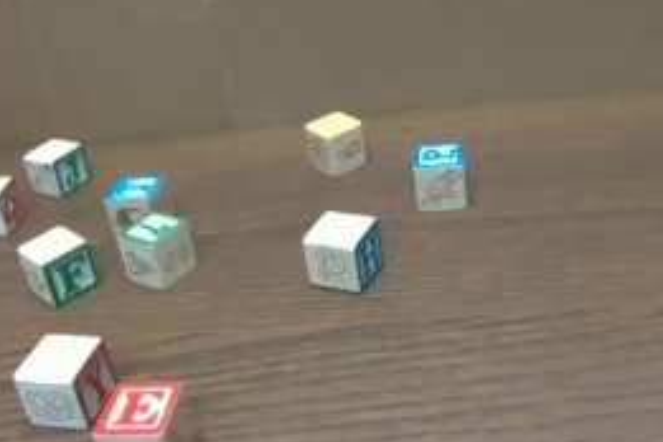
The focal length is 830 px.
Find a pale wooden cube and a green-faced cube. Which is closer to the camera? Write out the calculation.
Pale wooden cube: at (67, 379), depth ≈ 36.0 cm
Green-faced cube: at (54, 255), depth ≈ 45.5 cm
Compare the depths: 36.0 < 45.5
Closer: pale wooden cube
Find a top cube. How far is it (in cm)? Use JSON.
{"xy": [336, 151], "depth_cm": 54.7}
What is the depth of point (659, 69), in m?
0.59
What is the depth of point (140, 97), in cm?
64.8
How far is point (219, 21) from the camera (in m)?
0.61
